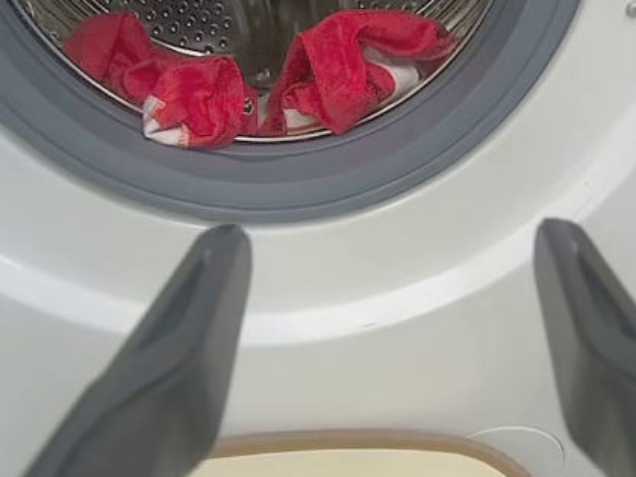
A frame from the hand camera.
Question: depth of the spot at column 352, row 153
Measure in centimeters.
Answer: 45.0 centimeters

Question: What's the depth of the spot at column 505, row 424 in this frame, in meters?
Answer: 0.553 meters

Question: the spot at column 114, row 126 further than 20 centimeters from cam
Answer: yes

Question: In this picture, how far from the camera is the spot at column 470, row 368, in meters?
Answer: 0.512 meters

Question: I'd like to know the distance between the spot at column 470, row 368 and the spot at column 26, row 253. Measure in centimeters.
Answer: 29.5 centimeters

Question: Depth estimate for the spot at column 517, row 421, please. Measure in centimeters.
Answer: 55.2 centimeters

